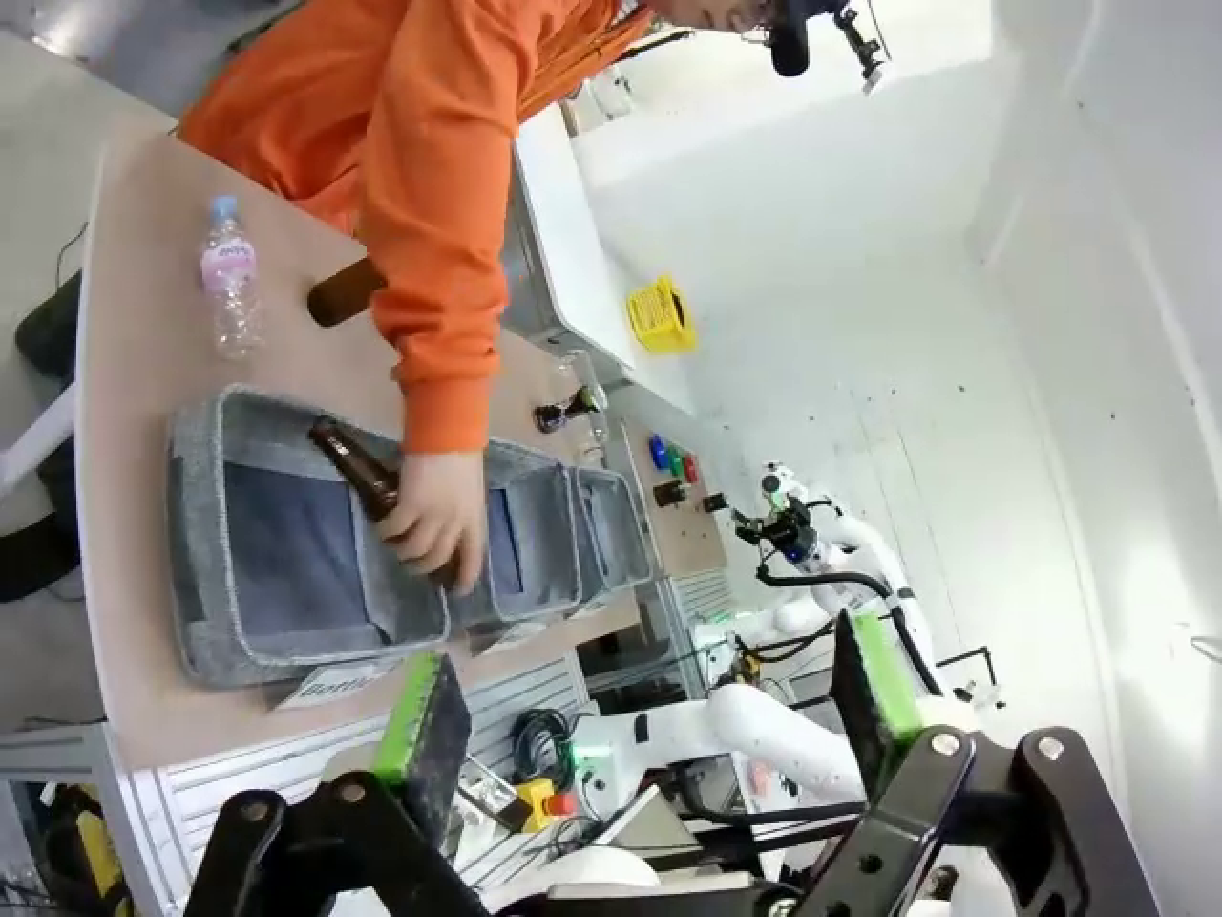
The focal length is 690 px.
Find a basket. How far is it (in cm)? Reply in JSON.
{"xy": [659, 316], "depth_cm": 269.0}
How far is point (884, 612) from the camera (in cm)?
123.9
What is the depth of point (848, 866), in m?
0.071
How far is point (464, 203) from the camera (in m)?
0.522
